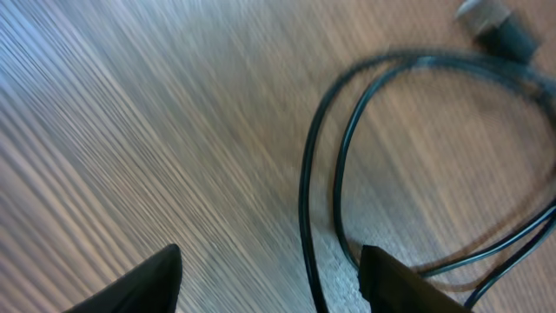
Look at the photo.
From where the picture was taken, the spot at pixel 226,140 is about 0.127 m away.
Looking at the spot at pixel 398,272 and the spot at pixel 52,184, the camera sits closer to the spot at pixel 398,272.
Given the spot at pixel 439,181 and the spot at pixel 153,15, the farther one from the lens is the spot at pixel 439,181.
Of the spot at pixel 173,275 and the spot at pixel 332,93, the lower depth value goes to the spot at pixel 173,275.
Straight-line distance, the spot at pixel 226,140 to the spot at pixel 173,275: 0.060 m.
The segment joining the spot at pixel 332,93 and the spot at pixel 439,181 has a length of 0.068 m.
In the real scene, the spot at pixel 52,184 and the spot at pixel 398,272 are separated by 0.146 m, point to point.
